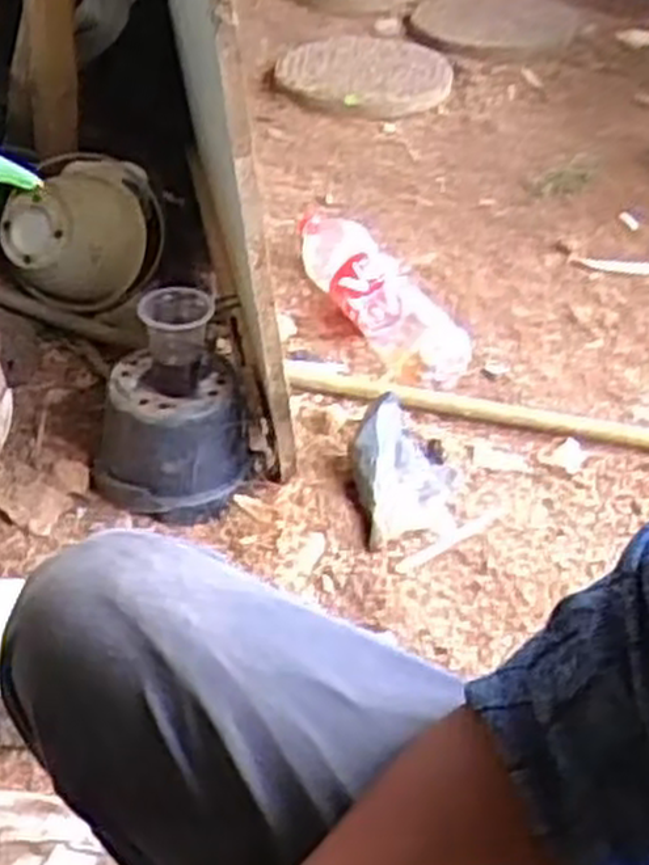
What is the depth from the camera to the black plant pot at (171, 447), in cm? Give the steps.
Edge pixels: (147, 352), (147, 515)
Physical size parallel to the image plane ~ 16.8 cm
Size in the image = 515 - 352 = 163 px
Focal length ~ 1050 px
Distance from the camera = focal length * physical size / size in the image = 1050 * 16.8 / 163 = 108.2 cm
